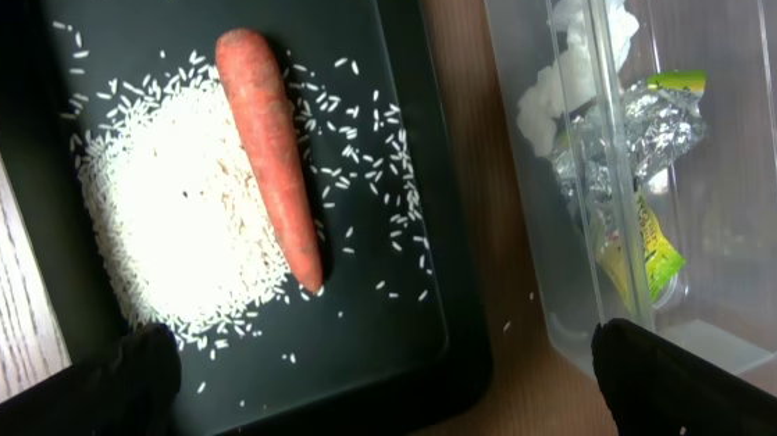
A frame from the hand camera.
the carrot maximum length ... 137 mm
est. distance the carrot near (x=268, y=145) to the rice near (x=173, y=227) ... 68 mm
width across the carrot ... 24 mm
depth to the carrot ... 218 mm
